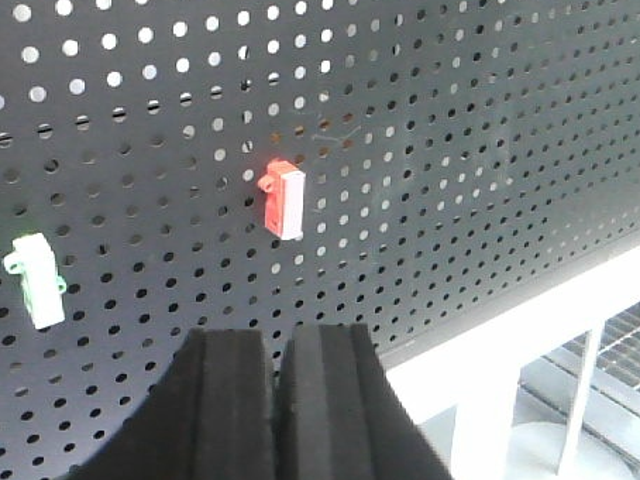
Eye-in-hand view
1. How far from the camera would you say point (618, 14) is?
471 millimetres
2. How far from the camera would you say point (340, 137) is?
370 millimetres
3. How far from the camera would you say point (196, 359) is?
99 millimetres
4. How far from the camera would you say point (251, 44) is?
312 millimetres
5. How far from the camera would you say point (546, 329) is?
563 millimetres
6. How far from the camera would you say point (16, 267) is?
287 millimetres
